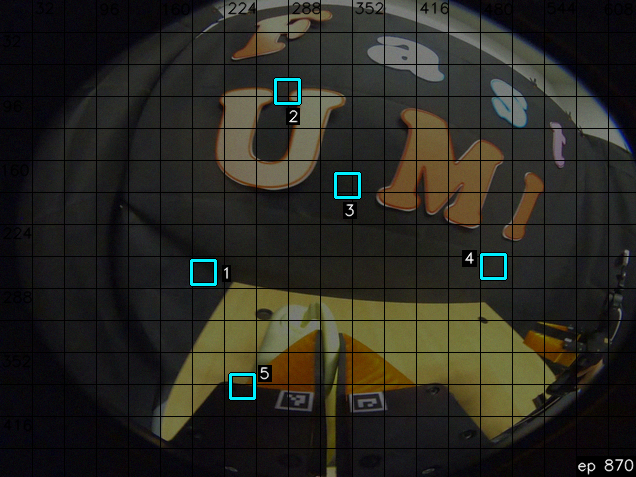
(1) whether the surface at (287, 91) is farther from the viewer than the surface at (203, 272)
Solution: no
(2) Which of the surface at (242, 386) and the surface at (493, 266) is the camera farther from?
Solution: The surface at (493, 266) sits farther back.
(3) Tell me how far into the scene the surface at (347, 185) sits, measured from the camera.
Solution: It's 0.523m away.
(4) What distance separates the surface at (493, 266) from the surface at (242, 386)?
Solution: Estimated: 0.889m.
